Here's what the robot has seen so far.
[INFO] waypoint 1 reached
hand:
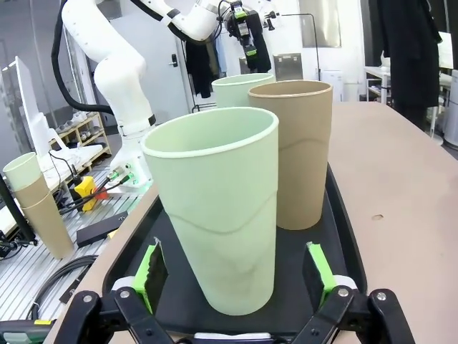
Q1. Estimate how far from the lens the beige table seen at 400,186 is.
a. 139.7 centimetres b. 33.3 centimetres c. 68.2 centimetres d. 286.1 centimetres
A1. b

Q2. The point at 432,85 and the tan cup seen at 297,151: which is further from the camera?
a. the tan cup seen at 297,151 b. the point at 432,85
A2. b

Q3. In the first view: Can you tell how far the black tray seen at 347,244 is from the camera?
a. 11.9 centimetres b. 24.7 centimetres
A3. b

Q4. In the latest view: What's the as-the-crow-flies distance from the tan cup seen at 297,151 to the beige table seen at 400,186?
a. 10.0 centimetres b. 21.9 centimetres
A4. b

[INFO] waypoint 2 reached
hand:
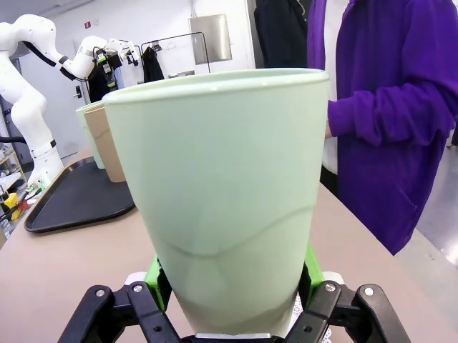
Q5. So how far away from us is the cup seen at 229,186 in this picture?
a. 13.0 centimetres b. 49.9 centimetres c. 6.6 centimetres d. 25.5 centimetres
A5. c

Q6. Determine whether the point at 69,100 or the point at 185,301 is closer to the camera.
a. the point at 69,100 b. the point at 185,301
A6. b

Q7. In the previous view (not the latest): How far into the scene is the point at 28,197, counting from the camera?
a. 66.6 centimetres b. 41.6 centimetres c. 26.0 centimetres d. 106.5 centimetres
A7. b

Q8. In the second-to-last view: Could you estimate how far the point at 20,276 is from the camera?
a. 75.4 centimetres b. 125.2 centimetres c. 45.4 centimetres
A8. c

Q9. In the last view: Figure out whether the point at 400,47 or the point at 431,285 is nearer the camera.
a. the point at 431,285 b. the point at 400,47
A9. b

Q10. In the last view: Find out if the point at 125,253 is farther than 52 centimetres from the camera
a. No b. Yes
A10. a

